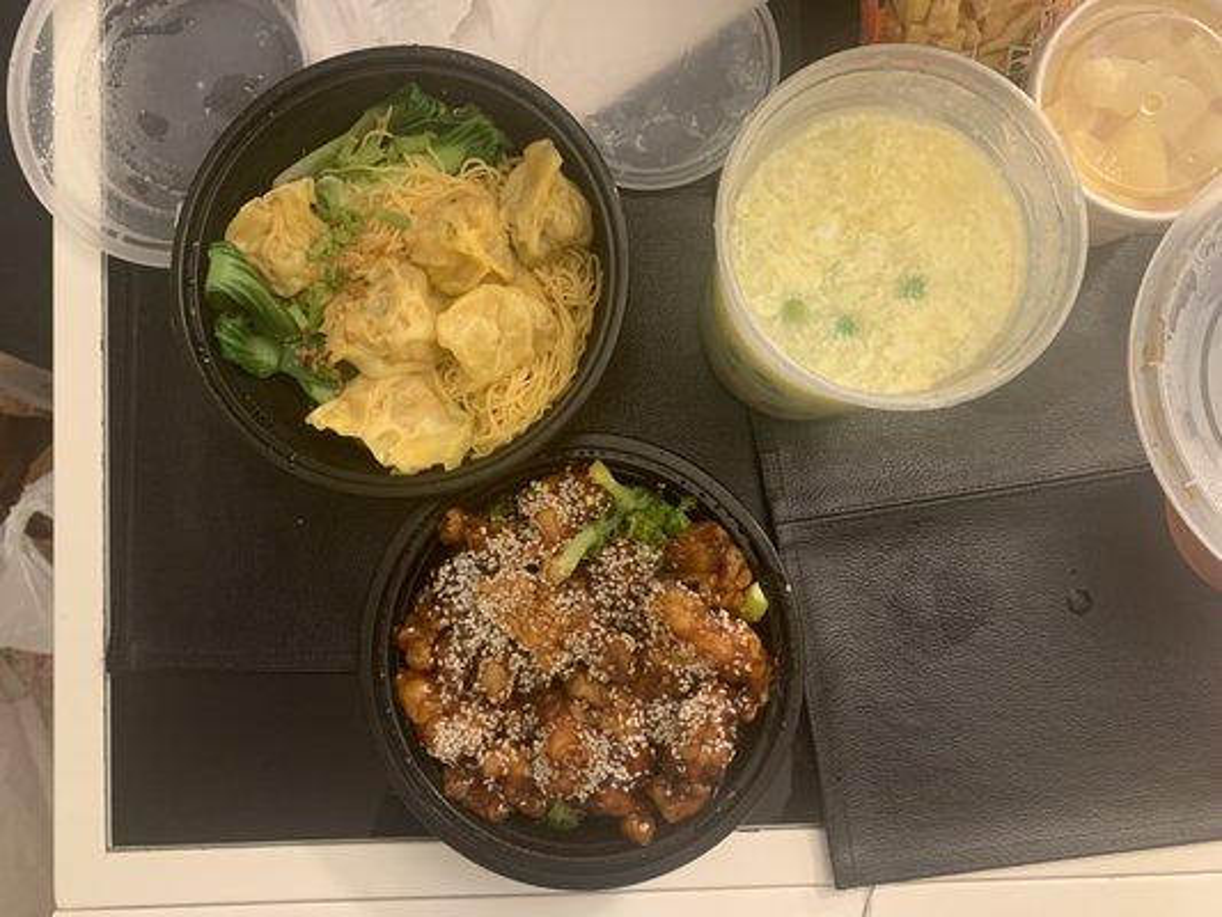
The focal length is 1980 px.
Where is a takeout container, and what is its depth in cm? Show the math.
Location: (317, 124)
Edges: (276, 464), (468, 56)
Size in the image = sqrt((468 - 276)^2 + (464 - 56)^2) = 451 px
Real size ≈ 17.2 cm
Distance = focal length * real size / size in the image = 1980 * 17.2 / 451 = 75.5 cm
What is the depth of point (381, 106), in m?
0.776
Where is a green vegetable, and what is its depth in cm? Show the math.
Location: (406, 138)
Edges: (276, 179), (494, 124)
Size in the image = sqrt((494 - 276)^2 + (179 - 124)^2) = 225 px
Real size ≈ 8.9 cm
Distance = focal length * real size / size in the image = 1980 * 8.9 / 225 = 78.3 cm
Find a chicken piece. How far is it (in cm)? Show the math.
Location: (714, 638)
Edges: (659, 592), (766, 679)
Size in the image = sqrt((766 - 659)^2 + (679 - 592)^2) = 138 px
Real size ≈ 5.3 cm
Distance = focal length * real size / size in the image = 1980 * 5.3 / 138 = 76.0 cm
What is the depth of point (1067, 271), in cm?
74.9
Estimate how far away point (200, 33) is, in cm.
83.3
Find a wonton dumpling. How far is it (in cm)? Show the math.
Location: (400, 420)
Edges: (322, 404), (471, 439)
Size in the image = sqrt((471 - 322)^2 + (439 - 404)^2) = 153 px
Real size ≈ 5.9 cm
Distance = focal length * real size / size in the image = 1980 * 5.9 / 153 = 76.4 cm
